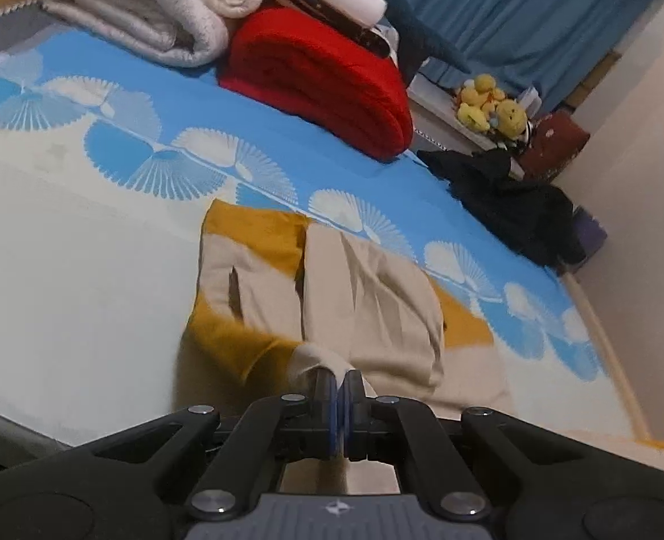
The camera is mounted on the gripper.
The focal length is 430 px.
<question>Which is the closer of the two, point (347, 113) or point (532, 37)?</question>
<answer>Point (347, 113)</answer>
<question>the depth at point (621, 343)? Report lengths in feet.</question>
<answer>Roughly 5.1 ft</answer>
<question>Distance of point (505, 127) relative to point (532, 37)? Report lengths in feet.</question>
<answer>Roughly 2.7 ft</answer>
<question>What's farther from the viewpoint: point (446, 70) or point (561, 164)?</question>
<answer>Point (446, 70)</answer>
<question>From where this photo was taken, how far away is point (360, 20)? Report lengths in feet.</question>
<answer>Roughly 3.4 ft</answer>
